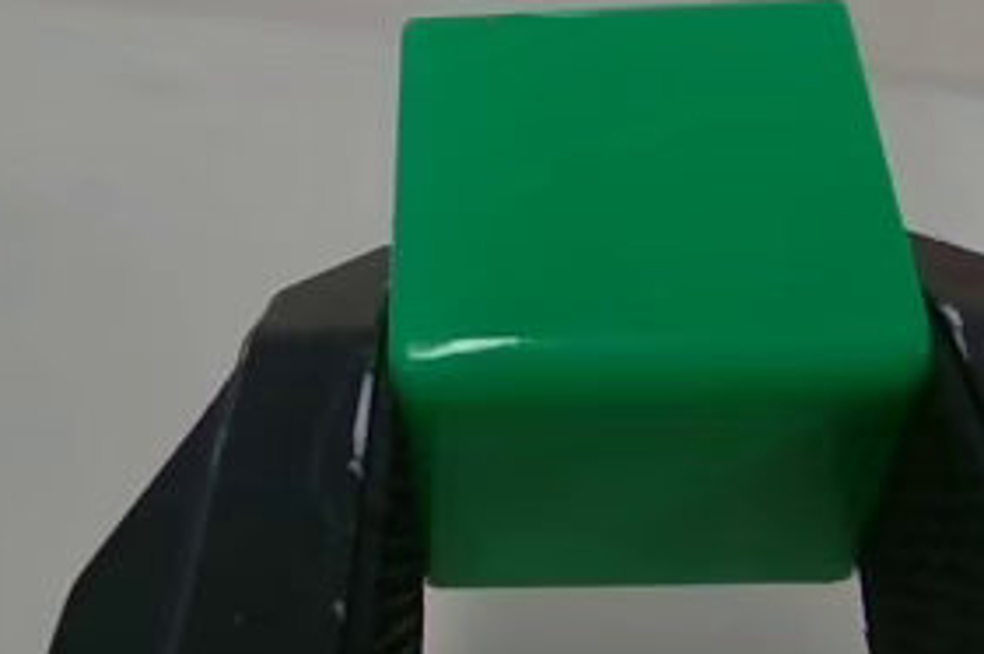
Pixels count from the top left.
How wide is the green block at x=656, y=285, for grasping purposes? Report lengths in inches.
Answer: 1.1 in
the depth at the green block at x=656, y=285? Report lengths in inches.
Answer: 2.9 in
